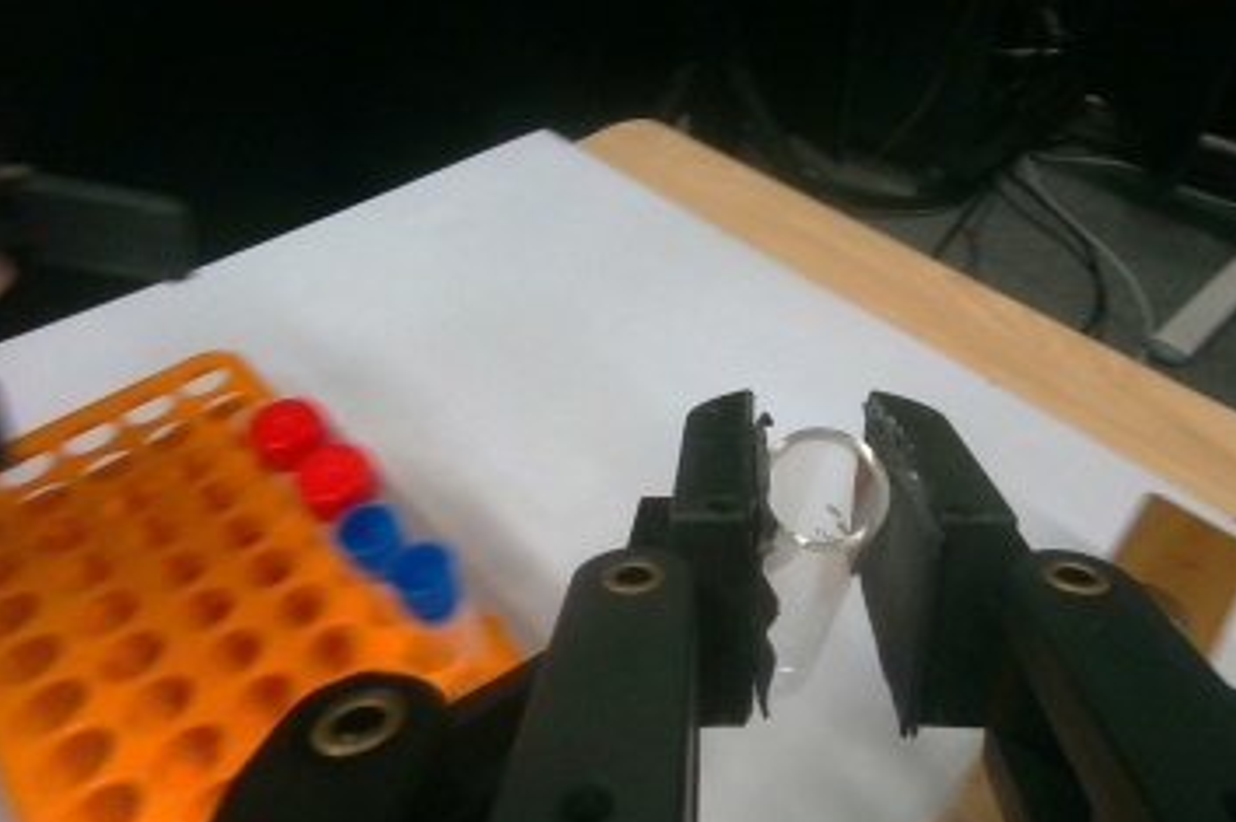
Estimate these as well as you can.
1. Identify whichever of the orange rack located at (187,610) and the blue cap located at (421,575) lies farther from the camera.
the orange rack
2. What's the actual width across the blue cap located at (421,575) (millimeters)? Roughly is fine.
about 16 millimetres
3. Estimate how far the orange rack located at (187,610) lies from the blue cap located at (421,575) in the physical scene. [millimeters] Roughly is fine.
about 130 millimetres
